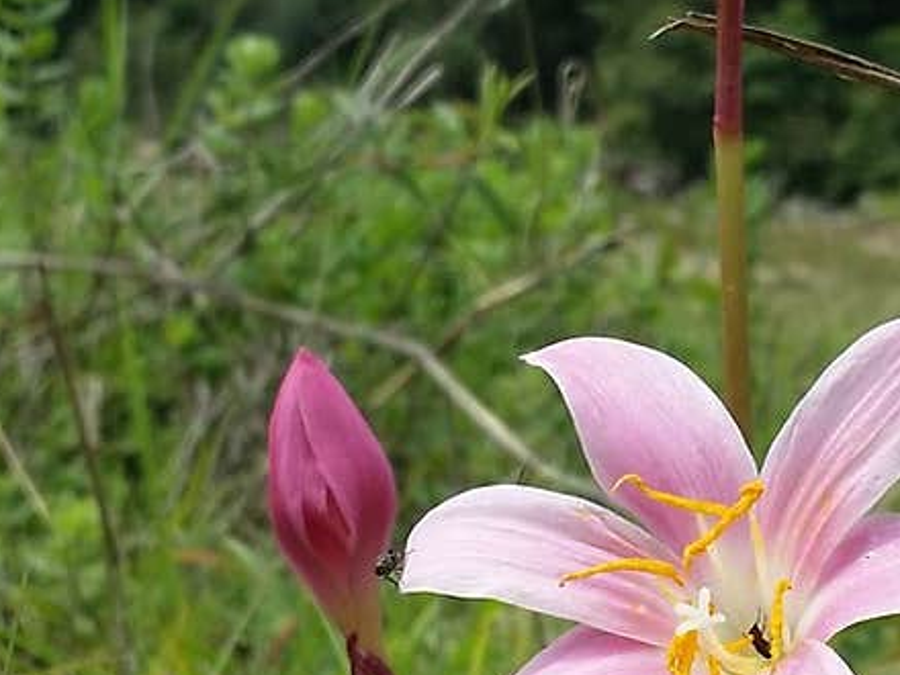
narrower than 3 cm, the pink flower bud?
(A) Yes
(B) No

A

